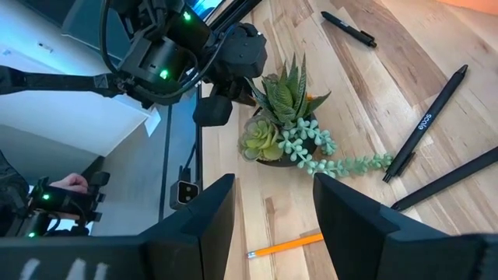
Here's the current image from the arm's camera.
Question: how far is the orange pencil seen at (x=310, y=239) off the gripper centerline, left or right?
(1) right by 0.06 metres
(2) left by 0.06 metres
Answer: 1

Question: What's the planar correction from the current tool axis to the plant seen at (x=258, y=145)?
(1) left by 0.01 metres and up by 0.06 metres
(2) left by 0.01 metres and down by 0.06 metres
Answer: 2

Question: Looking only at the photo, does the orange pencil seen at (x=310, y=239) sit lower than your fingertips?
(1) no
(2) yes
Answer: 2

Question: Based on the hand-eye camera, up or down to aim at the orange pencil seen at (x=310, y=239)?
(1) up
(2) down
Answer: 2

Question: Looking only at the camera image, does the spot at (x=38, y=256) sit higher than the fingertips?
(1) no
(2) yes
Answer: 1

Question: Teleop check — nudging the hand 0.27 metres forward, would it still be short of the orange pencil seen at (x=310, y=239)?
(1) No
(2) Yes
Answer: 1

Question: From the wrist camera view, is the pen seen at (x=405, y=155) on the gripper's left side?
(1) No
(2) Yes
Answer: 1

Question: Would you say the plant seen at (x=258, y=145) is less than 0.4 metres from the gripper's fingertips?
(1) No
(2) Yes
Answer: 2

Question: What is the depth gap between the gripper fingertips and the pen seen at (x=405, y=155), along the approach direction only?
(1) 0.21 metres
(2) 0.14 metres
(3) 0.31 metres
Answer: 2

